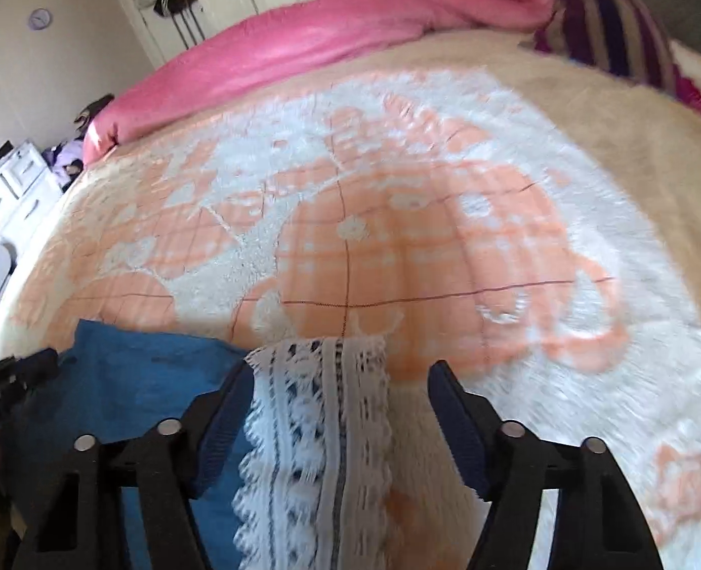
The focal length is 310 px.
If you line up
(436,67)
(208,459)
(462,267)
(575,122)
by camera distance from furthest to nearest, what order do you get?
1. (436,67)
2. (575,122)
3. (462,267)
4. (208,459)

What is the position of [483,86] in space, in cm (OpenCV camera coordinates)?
(18.7, -27.5, 34.0)

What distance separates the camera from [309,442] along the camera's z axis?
11.6 cm

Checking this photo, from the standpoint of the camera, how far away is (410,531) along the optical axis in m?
0.10

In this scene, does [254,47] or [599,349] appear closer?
[599,349]

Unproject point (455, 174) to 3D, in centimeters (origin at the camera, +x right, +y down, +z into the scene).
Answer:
(8.2, -8.6, 22.3)

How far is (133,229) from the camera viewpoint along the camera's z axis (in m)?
0.32

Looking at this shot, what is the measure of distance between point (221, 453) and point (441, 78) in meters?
0.50

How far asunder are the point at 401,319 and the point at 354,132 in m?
0.23

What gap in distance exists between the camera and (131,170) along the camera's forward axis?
0.48 m

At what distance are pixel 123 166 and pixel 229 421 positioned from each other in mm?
709

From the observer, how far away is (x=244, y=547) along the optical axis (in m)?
0.10

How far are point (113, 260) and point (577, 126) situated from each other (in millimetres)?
567

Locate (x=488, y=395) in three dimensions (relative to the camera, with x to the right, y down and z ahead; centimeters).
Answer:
(6.5, 5.1, 12.8)

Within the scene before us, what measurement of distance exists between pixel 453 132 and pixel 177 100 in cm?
69.4

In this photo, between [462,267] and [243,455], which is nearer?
[243,455]

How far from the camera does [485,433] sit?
7.1 centimetres

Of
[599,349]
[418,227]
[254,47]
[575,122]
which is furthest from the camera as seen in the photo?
[254,47]

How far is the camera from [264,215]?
0.26 metres

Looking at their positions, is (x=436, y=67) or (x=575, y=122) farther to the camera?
(x=436, y=67)

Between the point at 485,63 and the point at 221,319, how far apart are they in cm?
59.6

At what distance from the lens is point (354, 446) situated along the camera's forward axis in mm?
109

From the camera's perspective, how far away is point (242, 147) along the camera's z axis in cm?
36.5
